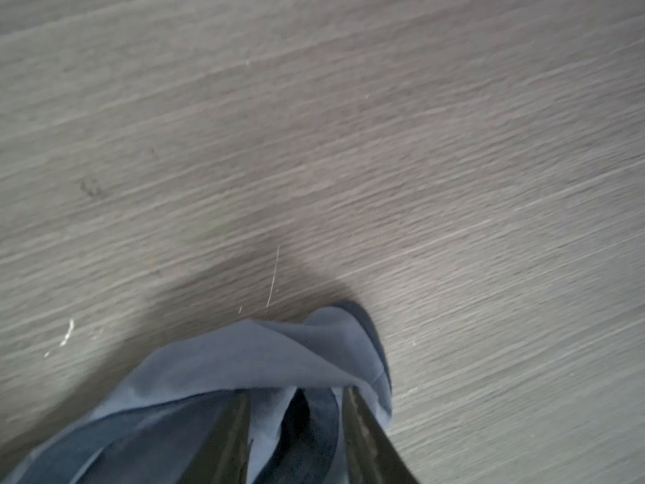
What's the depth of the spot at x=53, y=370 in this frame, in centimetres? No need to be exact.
The distance between the lens and the spot at x=53, y=370 is 11 centimeters.

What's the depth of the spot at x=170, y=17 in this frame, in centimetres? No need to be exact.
The distance between the lens and the spot at x=170, y=17 is 10 centimeters.

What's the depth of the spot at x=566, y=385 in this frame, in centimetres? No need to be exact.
The distance between the lens and the spot at x=566, y=385 is 18 centimeters.

